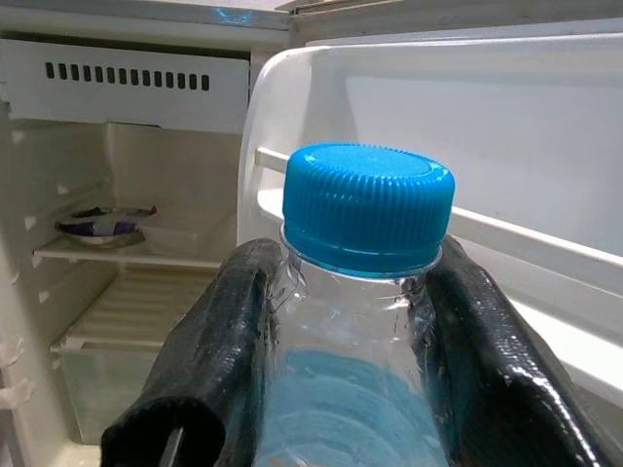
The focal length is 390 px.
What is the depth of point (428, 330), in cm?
7.3
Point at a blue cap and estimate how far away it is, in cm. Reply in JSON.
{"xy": [366, 208], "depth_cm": 6.3}
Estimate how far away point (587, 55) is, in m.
0.20
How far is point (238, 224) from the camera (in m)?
0.36
